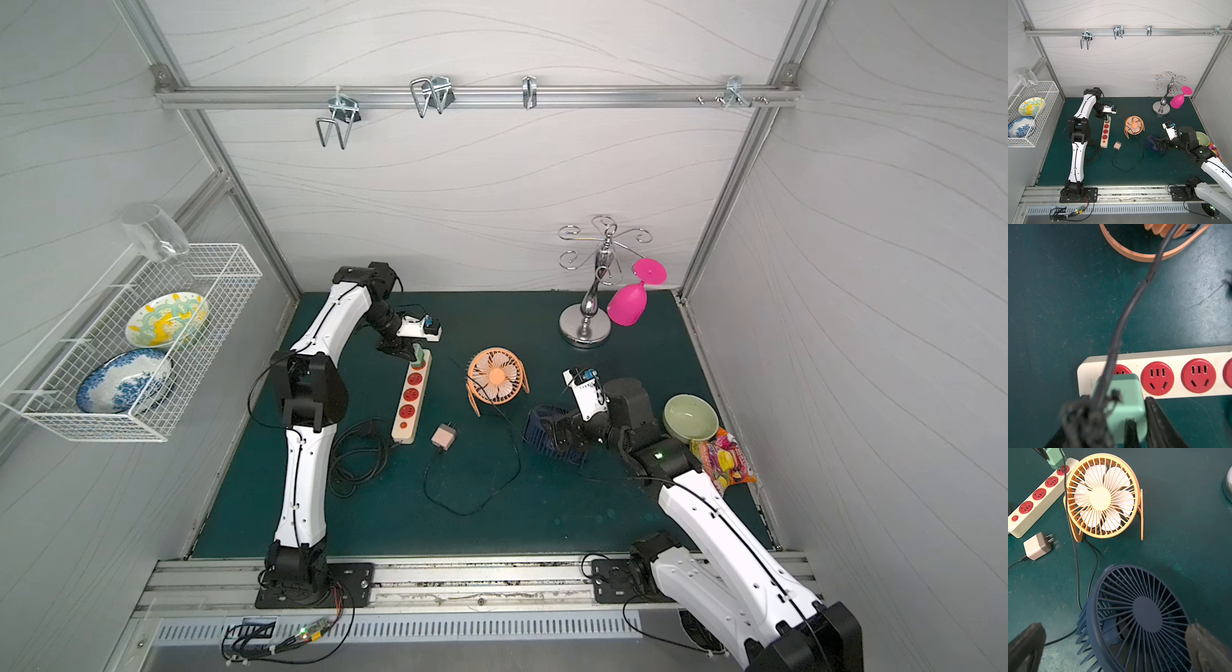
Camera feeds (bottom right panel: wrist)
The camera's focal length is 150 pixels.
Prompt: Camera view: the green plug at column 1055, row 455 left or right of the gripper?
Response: left

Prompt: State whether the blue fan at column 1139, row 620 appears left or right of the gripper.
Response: right

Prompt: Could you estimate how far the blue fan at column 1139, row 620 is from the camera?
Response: 0.158 meters

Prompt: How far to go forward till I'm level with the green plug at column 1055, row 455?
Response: 0.348 meters

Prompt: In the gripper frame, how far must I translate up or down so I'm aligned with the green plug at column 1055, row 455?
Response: 0.113 meters up

